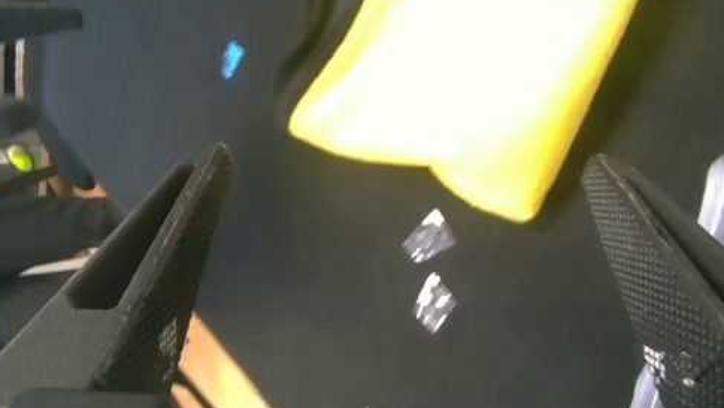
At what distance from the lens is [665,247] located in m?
0.089

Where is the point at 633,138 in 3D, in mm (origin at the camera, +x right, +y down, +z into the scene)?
(111, -27, 194)

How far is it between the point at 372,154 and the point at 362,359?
15.0 cm

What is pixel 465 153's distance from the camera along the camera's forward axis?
198mm

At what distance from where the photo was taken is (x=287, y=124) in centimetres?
32.4

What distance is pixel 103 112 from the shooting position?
1.631 ft

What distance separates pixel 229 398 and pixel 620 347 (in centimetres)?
34.3

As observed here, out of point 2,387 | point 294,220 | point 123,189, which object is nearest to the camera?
point 2,387

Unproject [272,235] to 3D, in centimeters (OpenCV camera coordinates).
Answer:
(-6.4, 2.2, 34.9)

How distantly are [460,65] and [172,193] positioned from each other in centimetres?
12.9

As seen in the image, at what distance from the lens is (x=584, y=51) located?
170 mm

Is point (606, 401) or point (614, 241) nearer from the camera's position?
point (614, 241)

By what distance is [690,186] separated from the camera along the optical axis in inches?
7.27

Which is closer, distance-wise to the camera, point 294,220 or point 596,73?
point 596,73

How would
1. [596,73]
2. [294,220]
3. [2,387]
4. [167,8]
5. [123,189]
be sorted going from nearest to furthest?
[2,387] → [596,73] → [294,220] → [167,8] → [123,189]

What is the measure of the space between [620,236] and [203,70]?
346 mm

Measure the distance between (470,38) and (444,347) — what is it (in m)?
0.164

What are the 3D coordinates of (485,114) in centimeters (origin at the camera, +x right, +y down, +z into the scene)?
(4.9, -3.5, 18.9)

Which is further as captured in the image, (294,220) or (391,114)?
(294,220)

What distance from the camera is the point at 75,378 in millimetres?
68

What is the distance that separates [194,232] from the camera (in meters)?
0.105

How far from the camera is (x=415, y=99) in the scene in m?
0.201

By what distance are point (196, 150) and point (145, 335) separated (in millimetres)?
339
